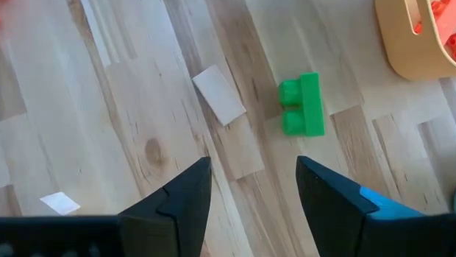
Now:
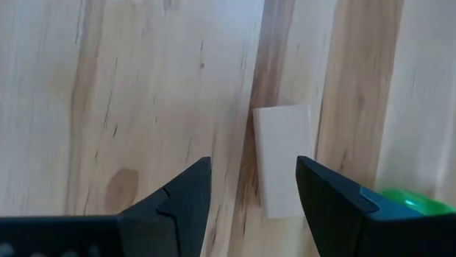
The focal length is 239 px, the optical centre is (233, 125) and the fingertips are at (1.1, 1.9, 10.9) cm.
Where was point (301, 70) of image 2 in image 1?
[207, 49]
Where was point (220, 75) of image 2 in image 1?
[170, 73]
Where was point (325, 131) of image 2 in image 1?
[235, 73]
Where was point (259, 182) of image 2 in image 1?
[214, 113]
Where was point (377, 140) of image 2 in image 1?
[266, 64]
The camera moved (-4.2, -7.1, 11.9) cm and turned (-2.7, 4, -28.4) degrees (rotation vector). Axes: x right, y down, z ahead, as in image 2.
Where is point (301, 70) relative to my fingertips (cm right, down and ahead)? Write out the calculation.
Same point in image 1: (207, 49)
Lens distortion: small
Corrected for the turn = (207, 49) rotated by (2.7, -4, 28.4) degrees = (233, 29)
Disparity in x = 233 − 301 = -68 px
Pixels from centre = 233 − 233 = 0 px
Depth = (focal length × move right − pixels from centre × move ahead) / disparity = (239 × (-4.2) − 0 × 11.9) / (-68) = (-1003.8 − 0) / (-68) = -1003.8 / (-68) = 14.8 cm
Right of the camera = (x − centre x) × depth / focal length = (301 − 233) × 14.8 / 239 = 4.2 cm
Down from the camera = (y − centre y) × depth / focal length = (70 − 125) × 14.8 / 239 = -3.4 cm
From the fingertips = (right, down, depth) − fingertips = (4.2, -3.4, 14.8) − (1.1, 1.9, 10.9) = (3.1, -5.3, 3.9) cm
Between the fingers? no
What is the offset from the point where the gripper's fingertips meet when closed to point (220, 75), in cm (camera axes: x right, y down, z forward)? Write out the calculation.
Same point in image 1: (170, 73)
Lens distortion: small
Corrected for the turn = (170, 73) rotated by (2.7, -4, 28.4) degrees = (188, 32)
Disparity in y = 32 − 75 = -43 px
Pixels from centre = 32 − 125 = -93 px
Depth = (focal length × move down − pixels from centre × move ahead) / disparity = (239 × (-7.1) − (-93) × 11.9) / (-43) = (-1696.9 − (-1106.7)) / (-43) = -590.2 / (-43) = 13.7 cm
Right of the camera = (x − centre x) × depth / focal length = (220 − 233) × 13.7 / 239 = -0.7 cm
Down from the camera = (y − centre y) × depth / focal length = (75 − 125) × 13.7 / 239 = -2.9 cm
From the fingertips = (right, down, depth) − fingertips = (-0.7, -2.9, 13.7) − (1.1, 1.9, 10.9) = (-1.8, -4.8, 2.8) cm
Between the fingers? no
